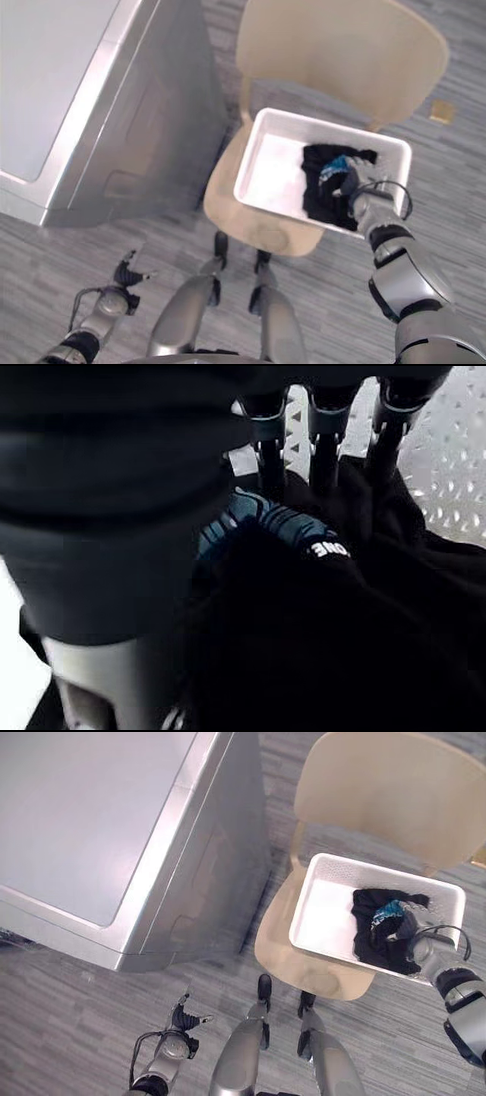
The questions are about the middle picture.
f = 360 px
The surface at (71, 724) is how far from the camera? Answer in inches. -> around 3.4 inches
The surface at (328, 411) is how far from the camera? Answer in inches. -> around 5.6 inches
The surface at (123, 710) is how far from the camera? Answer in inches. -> around 3.2 inches
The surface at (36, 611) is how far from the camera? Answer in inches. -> around 2.7 inches
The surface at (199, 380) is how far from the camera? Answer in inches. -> around 2.2 inches
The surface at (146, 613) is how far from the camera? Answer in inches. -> around 2.8 inches
